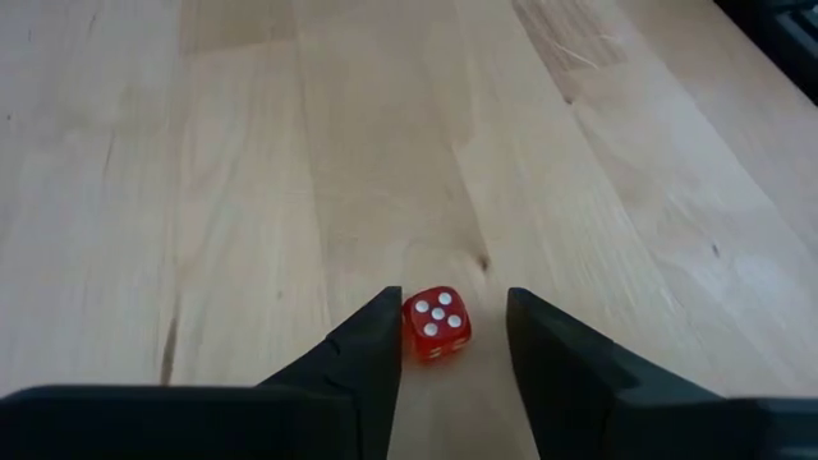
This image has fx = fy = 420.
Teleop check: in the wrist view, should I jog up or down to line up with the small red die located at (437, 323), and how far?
It's 0.3 in down.

